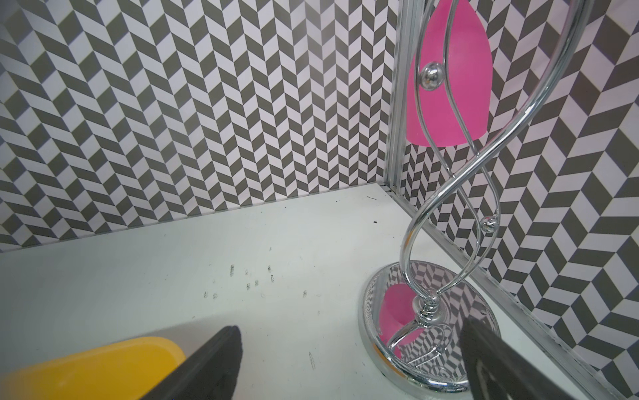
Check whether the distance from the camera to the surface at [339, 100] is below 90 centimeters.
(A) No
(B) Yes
(B)
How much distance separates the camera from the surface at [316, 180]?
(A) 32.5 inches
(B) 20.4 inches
(B)
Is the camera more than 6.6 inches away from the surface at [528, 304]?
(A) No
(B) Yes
(B)
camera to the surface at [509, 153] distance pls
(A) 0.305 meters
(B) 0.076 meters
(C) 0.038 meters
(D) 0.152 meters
(A)
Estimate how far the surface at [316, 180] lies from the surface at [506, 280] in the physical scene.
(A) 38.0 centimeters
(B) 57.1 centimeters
(A)
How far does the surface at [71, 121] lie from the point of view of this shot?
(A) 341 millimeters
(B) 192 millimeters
(A)
